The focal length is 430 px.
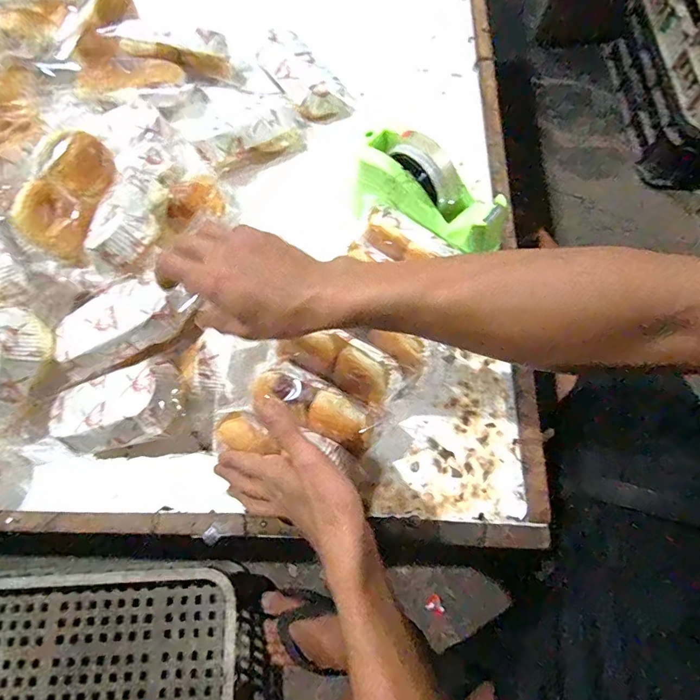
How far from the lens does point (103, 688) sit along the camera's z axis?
62.2cm

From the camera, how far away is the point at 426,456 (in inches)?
17.58

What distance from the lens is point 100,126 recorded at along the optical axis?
1.782 feet

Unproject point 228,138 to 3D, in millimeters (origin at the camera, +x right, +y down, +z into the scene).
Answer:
(-151, -263, 530)

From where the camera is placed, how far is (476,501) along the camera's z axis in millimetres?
430

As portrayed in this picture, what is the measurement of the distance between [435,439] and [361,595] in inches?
8.07

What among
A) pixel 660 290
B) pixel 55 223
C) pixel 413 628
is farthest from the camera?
pixel 55 223

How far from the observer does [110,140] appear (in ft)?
1.757

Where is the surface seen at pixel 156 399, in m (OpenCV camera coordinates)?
(-0.178, 0.045, 0.392)

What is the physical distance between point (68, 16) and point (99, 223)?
1.369 feet

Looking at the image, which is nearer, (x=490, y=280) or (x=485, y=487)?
(x=490, y=280)

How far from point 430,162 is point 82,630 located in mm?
804

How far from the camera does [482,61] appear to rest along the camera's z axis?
61.2 centimetres

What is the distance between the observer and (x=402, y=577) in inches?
26.42

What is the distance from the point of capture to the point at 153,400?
1.280 ft

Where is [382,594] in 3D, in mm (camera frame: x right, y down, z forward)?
(22, 163, 285)

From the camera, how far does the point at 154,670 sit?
24.56 inches

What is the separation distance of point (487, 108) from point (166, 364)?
0.531 meters

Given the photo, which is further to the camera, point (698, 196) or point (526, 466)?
point (698, 196)

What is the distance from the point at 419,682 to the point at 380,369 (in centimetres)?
23.5

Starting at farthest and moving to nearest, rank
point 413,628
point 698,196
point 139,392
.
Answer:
point 698,196 > point 139,392 > point 413,628

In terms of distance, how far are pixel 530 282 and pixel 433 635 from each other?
0.595m

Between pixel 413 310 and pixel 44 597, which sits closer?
pixel 413 310
